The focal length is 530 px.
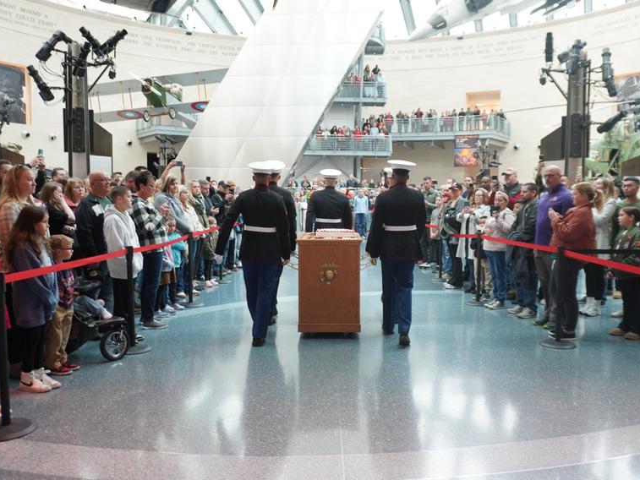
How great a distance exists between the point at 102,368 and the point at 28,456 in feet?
4.82

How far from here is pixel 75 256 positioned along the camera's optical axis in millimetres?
4777

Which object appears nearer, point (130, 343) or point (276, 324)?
point (130, 343)

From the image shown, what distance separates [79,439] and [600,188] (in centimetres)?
608

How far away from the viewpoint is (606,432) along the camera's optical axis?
3.01m

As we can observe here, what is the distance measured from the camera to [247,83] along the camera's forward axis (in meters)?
12.9

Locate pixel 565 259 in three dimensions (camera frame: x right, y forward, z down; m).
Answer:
(2.23, 4.76, 0.17)

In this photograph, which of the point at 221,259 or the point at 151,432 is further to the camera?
the point at 221,259

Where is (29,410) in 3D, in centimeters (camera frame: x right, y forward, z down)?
(-183, 341, 108)

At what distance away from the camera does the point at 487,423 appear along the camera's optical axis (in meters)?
3.14

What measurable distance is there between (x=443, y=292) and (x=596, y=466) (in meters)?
4.86

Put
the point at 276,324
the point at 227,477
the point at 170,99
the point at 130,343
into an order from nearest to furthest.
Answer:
the point at 227,477
the point at 130,343
the point at 276,324
the point at 170,99

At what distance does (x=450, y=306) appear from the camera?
21.5 feet

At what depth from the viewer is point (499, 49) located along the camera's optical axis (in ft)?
98.0

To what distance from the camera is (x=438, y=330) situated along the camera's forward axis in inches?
211

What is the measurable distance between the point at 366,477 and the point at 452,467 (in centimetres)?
44

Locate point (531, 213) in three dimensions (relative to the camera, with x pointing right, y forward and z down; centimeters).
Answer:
(233, 577, -29)

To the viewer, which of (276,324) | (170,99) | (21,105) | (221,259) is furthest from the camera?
(21,105)

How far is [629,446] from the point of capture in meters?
2.83

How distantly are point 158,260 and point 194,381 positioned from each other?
1782 mm

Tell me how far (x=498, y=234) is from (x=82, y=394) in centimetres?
481

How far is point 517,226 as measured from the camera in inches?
238

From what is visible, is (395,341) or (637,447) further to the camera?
(395,341)
